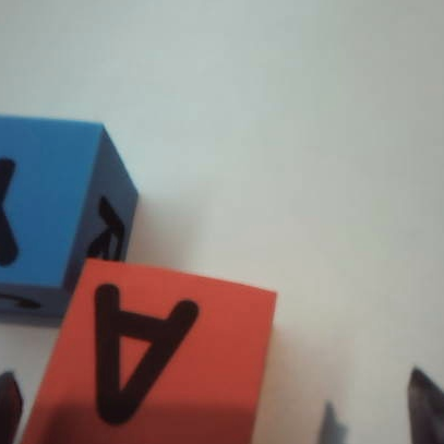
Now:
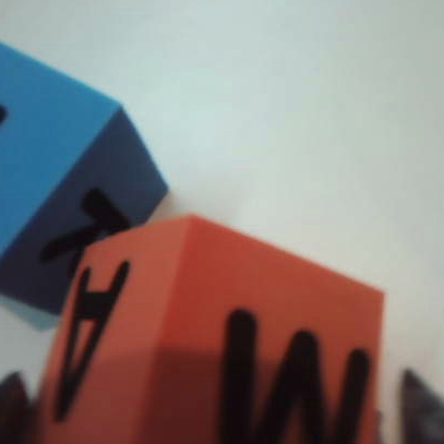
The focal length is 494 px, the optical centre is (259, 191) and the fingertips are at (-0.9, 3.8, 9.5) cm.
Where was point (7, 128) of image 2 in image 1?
[20, 173]
